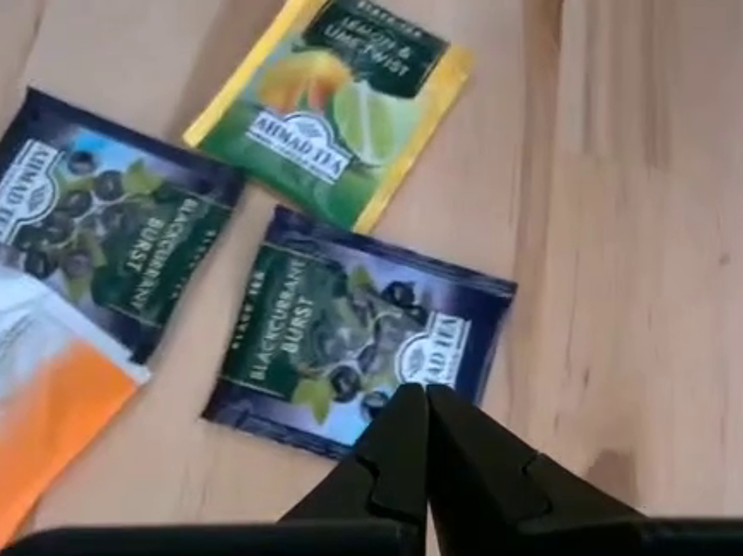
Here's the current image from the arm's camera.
1. In a largest-first ranking, would it be wrong to place the dark tea bag seen at (100, 206) behind the brand label seen at (294, 134)?
1: yes 2: no
1
2. From the viewpoint of someone looking out from the camera, is the dark tea bag seen at (100, 206) on their right or left?
1: left 2: right
1
